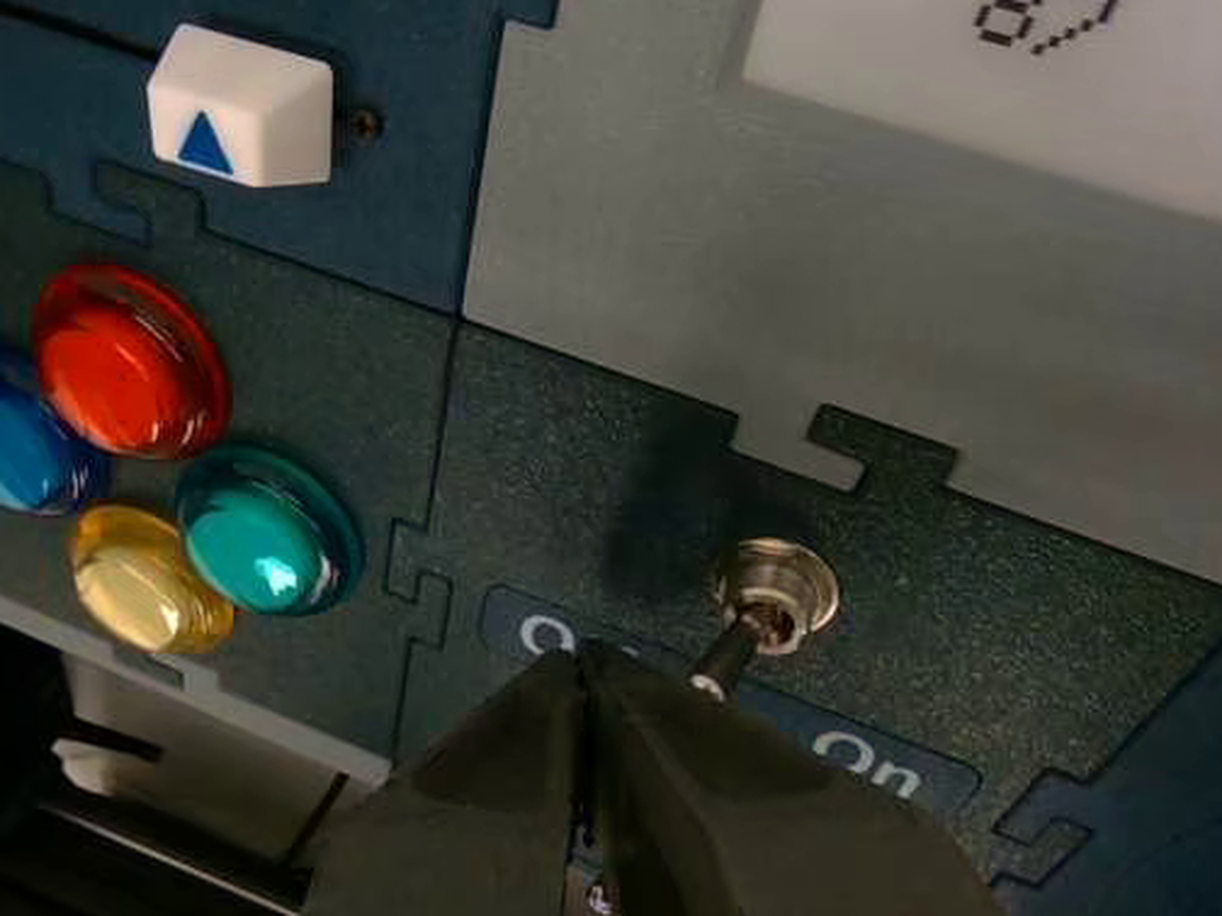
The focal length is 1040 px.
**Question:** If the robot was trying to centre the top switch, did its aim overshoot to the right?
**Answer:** yes

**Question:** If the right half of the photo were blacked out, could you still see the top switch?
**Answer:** yes

